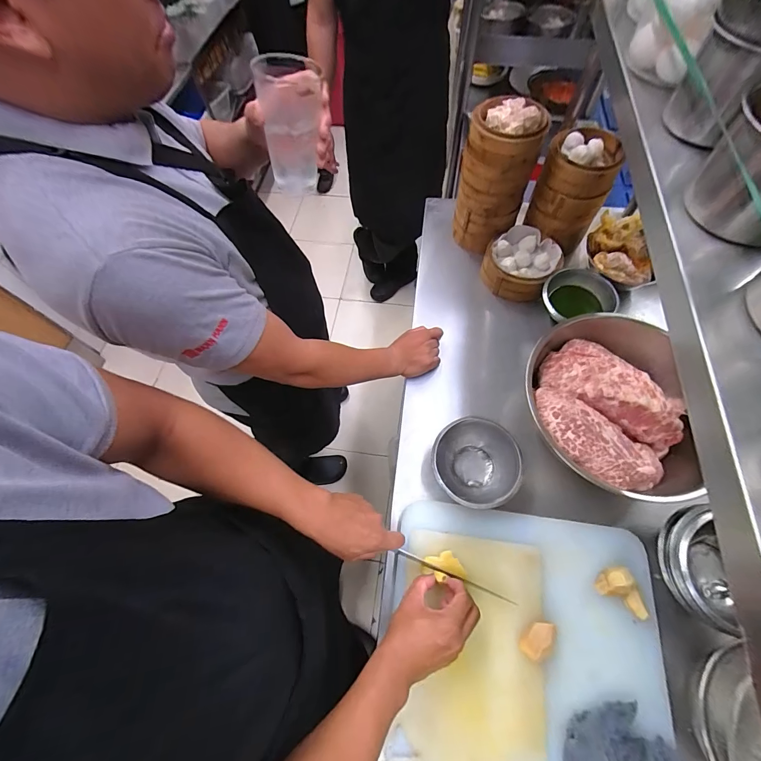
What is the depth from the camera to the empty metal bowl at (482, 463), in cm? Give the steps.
Opposite edges: (476, 417), (477, 509)
Real span across the view: about 16.4 cm
Apparent span = sqrt((477 - 476)^2 + (509 - 417)^2) = 92 px
Focal length: about 360 px
Distance = focal length * real span / apparent span = 360 * 16.4 / 92 = 64.2 cm
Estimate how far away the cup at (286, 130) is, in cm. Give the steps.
Opposite edges: (282, 53), (307, 189)
Real span across the view: about 19.2 cm
Apparent span = sqrt((307 - 282)^2 + (189 - 53)^2) = 138 px
Distance = focal length * real span / apparent span = 360 * 19.2 / 138 = 50.1 cm
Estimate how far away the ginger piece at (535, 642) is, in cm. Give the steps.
Opposite edges: (537, 621), (537, 663)
Real span across the view: about 6.0 cm
Apparent span = 663 - 621 = 42 px
Distance = focal length * real span / apparent span = 360 * 6.0 / 42 = 51.4 cm
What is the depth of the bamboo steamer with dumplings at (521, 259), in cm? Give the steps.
Opposite edges: (539, 231), (493, 295)
Real span across the view: about 18.4 cm
Apparent span = sqrt((539 - 493)^2 + (295 - 231)^2) = 79 px
Distance = focal length * real span / apparent span = 360 * 18.4 / 79 = 83.8 cm
